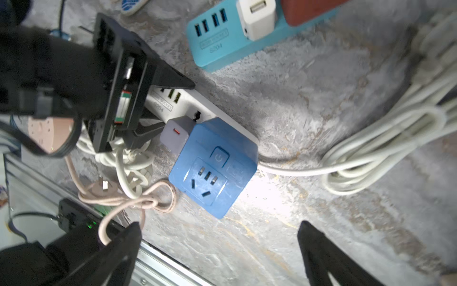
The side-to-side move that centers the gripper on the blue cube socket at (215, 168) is 0.7 cm left.
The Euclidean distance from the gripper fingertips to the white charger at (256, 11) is 15.1 cm.
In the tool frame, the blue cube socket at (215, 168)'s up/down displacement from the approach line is 0.9 cm up.
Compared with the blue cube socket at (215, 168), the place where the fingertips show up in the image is lower.
